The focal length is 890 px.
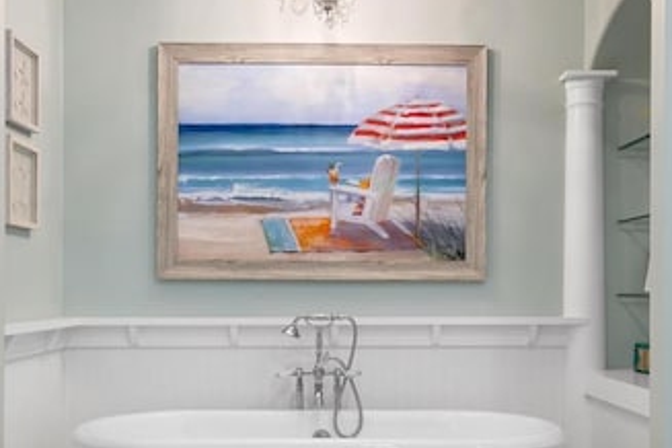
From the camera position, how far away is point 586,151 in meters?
3.72

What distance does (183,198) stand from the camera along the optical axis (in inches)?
149

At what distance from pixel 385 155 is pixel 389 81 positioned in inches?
12.5

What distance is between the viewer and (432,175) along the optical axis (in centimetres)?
381

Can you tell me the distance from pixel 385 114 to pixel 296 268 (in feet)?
2.48

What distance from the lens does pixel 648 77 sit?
12.3ft

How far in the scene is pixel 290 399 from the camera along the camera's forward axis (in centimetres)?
374

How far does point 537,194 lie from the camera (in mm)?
3874

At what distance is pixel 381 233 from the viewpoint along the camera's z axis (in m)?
3.79

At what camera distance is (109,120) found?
151 inches

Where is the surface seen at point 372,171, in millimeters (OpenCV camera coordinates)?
(157, -219, 3807)

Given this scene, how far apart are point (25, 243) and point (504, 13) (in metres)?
2.20

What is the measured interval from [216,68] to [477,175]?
47.1 inches

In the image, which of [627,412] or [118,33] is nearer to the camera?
[627,412]

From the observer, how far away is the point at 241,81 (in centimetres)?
383

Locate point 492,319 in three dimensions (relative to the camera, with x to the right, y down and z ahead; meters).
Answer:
(0.66, 0.40, 3.72)

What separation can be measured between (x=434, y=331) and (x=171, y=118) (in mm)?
1434

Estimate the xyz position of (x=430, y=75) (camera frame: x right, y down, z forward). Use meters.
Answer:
(0.40, -0.63, 3.85)

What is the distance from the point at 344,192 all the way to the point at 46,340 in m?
1.36

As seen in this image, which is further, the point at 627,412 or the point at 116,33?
the point at 116,33
